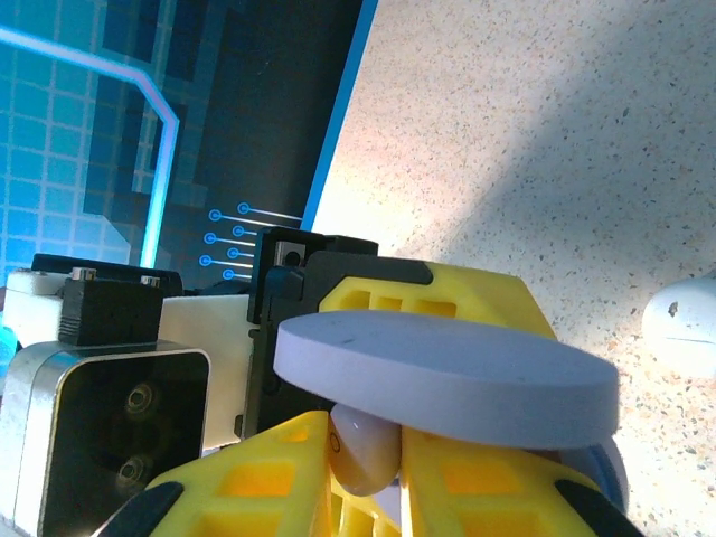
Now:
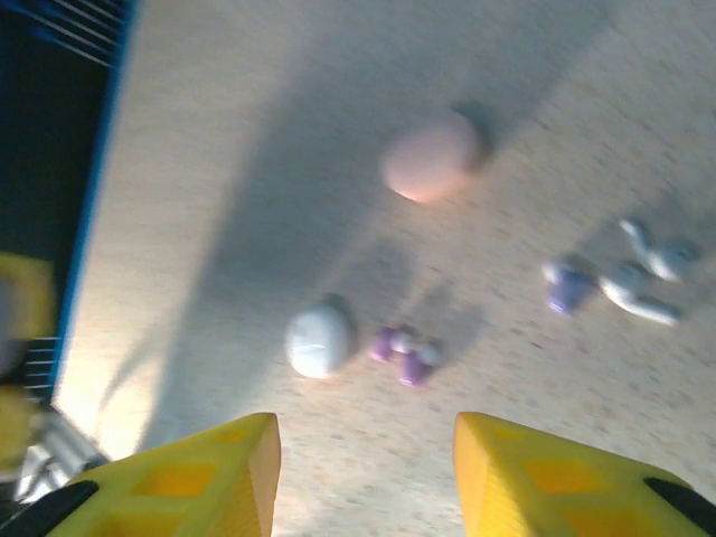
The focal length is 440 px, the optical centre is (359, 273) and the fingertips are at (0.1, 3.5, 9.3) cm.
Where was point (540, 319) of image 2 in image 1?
out of view
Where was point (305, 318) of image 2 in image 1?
[683, 293]
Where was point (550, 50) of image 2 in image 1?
out of view
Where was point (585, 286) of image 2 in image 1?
out of view
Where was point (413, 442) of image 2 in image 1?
out of view
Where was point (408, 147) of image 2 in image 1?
out of view
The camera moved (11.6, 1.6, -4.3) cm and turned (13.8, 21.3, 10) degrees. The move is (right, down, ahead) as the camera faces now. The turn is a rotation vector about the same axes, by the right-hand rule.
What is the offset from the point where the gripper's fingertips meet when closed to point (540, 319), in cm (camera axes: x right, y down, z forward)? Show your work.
Same point in image 1: out of view, so can't triangulate
Depth by eye ≈ 22.3 cm
Right of the camera = (x - centre x) * depth / focal length = (540 - 359) * 22.3 / 440 = 9.2 cm
Down from the camera = (y - centre y) * depth / focal length = (319 - 273) * 22.3 / 440 = 2.3 cm
Offset = (right, down, depth) - fingertips = (9.2, 2.3, 22.3) - (0.1, 3.5, 9.3) = (9.1, -1.2, 13.0) cm
Between the fingers? no
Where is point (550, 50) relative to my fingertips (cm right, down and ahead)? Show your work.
Same point in image 1: out of view, so can't triangulate
Depth by eye ≈ 24.0 cm
Right of the camera ≈ 10.6 cm
Down from the camera ≈ -12.3 cm
Offset = (right, down, depth) - fingertips = (10.6, -12.3, 24.0) - (0.1, 3.5, 9.3) = (10.5, -15.8, 14.7) cm
Between the fingers? no
